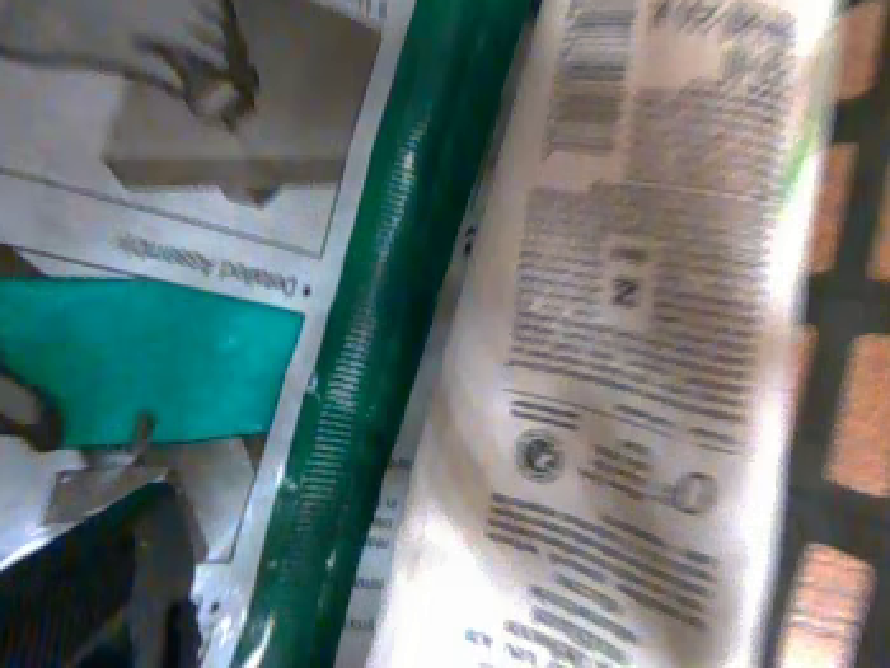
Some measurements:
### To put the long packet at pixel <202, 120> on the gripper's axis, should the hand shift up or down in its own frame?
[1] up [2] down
1

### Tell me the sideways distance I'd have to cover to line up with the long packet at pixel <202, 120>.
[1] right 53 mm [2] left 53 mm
2

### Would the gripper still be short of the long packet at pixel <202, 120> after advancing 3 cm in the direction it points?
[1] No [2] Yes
2

